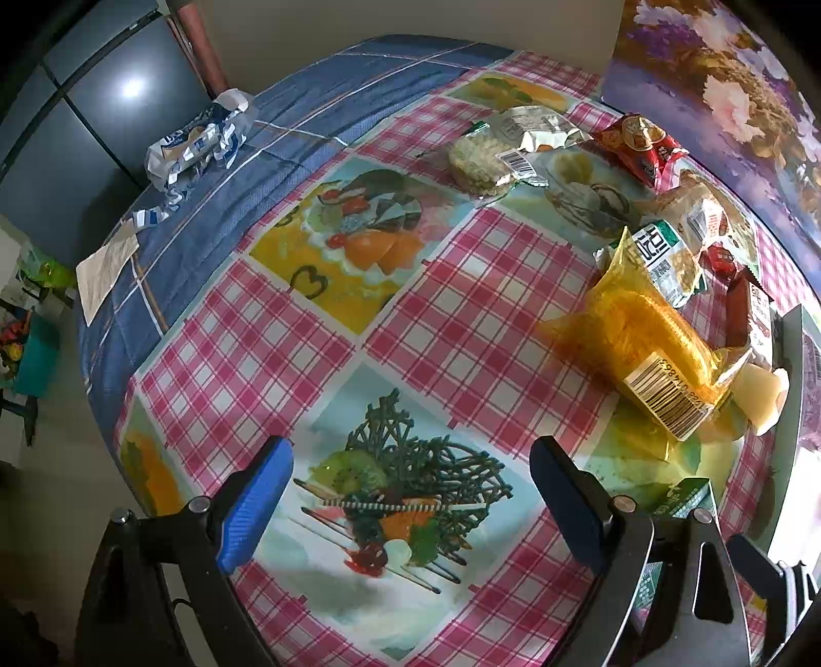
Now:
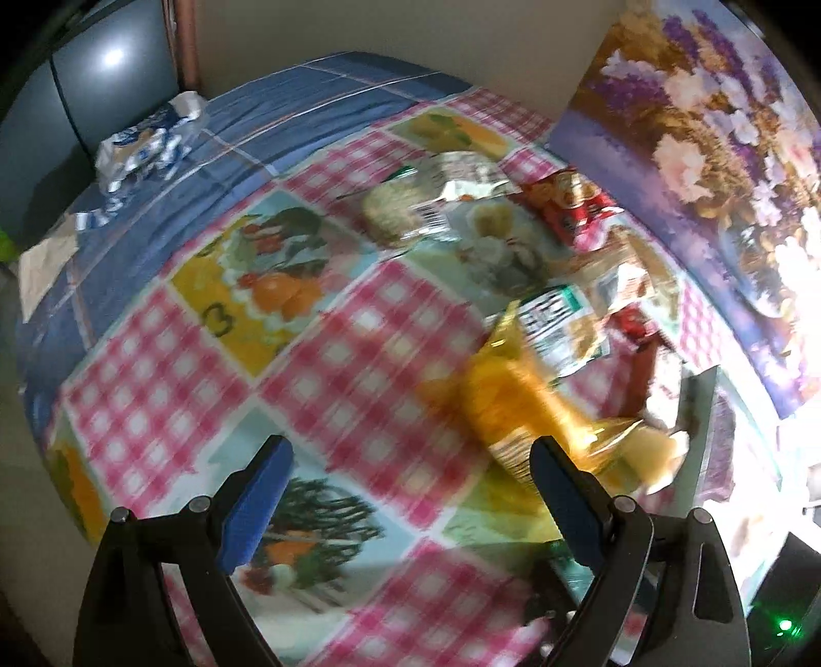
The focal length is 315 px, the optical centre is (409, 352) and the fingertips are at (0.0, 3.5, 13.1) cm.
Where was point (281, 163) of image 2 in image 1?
[348, 135]
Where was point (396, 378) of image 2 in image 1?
[513, 322]
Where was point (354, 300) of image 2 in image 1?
[456, 247]
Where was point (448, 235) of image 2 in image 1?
[538, 180]
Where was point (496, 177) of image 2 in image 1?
[567, 126]
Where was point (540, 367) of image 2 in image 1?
[655, 297]
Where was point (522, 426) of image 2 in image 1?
[654, 352]
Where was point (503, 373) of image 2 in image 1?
[628, 298]
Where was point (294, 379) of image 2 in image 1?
[403, 332]
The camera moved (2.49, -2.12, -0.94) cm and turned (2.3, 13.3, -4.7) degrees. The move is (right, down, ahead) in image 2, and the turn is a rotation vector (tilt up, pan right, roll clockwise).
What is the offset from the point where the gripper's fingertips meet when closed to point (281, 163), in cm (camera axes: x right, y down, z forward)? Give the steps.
Same point in image 1: (348, 135)
Lens distortion: too large to triangulate
Estimated depth: about 23.3 cm
Right of the camera: about -11.7 cm
Down from the camera: about -17.2 cm
From the fingertips = (right, down, depth) - fingertips = (-11.7, -17.2, 23.3) - (0.0, 3.5, 13.1) = (-11.7, -20.7, 10.2) cm
Between the fingers? no
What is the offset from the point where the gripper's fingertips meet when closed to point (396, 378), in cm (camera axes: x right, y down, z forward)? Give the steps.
Same point in image 1: (513, 322)
Lens distortion: too large to triangulate
Estimated depth: about 17.7 cm
Right of the camera = (x - centre x) * depth / focal length = (396 - 409) * 17.7 / 315 = -0.7 cm
Down from the camera = (y - centre y) * depth / focal length = (378 - 352) * 17.7 / 315 = 1.5 cm
From the fingertips = (right, down, depth) - fingertips = (-0.7, 1.5, 17.7) - (0.0, 3.5, 13.1) = (-0.7, -2.0, 4.6) cm
Between the fingers? no
